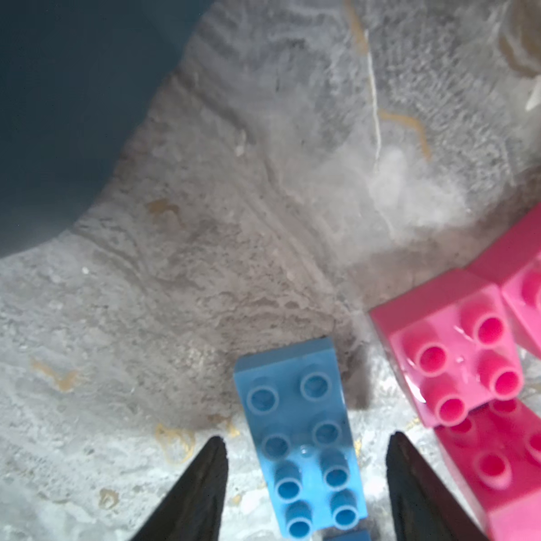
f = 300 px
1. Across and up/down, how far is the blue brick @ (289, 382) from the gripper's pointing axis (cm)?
Left by 0.4 cm and up by 2.2 cm.
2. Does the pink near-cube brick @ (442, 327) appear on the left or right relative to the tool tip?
Right.
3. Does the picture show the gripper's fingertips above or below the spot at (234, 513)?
Above.
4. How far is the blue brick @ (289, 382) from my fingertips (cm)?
Approx. 2.3 cm.
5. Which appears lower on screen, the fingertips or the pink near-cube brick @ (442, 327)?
The fingertips.
